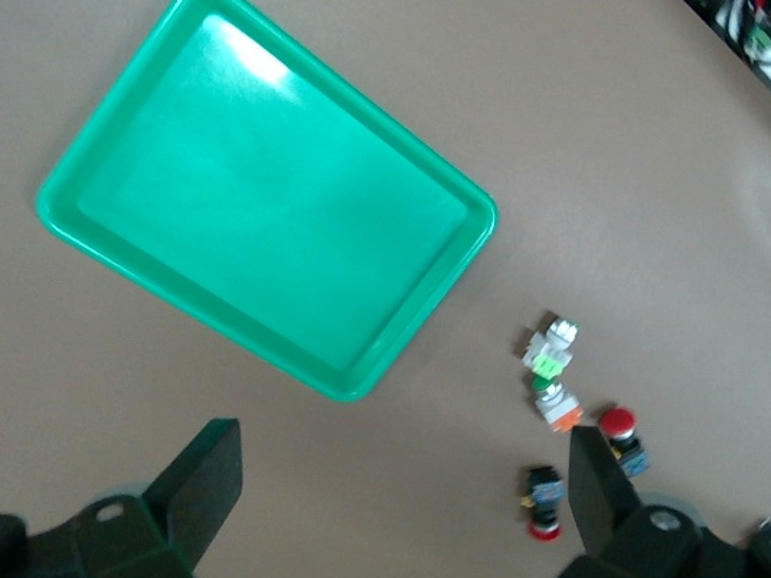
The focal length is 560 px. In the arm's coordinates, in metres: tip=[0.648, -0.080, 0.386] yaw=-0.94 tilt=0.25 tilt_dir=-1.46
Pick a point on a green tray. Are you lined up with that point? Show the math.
Green tray: at (264, 182)
Going straight down, the gripper lands at: (342, 229)
Gap right in the image ≈ -0.068 m
Gap up in the image ≈ 0.047 m
Image right, in the arm's axes = (cos(yaw), sin(yaw)) = (cos(-0.94), sin(-0.94)) = (0.590, -0.808)
Image up, in the arm's axes = (-sin(yaw), cos(yaw)) = (0.808, 0.590)
Move = gap right * image right + gap up * image up = -0.068 * (0.590, -0.808) + 0.047 * (0.808, 0.590) = (-0.002, 0.083) m
Goal = tip + move = (0.648, -0.080) + (-0.002, 0.083) = (0.646, 0.003) m
Distance to move = sqrt((-0.002)^2 + 0.083^2) = 0.083 m
Lined up (within 0.02 m)? 0.083 >= 0.02, so no
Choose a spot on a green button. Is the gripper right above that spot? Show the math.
Green button: at (549, 352)
Going straight down, the gripper lands at: (342, 229)
Gap right in the image ≈ 0.208 m
Gap up in the image ≈ -0.142 m
Image right, in the arm's axes = (cos(yaw), sin(yaw)) = (cos(-0.94), sin(-0.94)) = (0.590, -0.808)
Image up, in the arm's axes = (-sin(yaw), cos(yaw)) = (0.808, 0.590)
Move = gap right * image right + gap up * image up = 0.208 * (0.590, -0.808) + (-0.142) * (0.808, 0.590) = (0.008, -0.252) m
Goal = tip + move = (0.648, -0.080) + (0.008, -0.252) = (0.656, -0.332) m
Distance to move = sqrt(0.008^2 + (-0.252)^2) = 0.252 m
Lined up (within 0.02 m)? 0.252 >= 0.02, so no
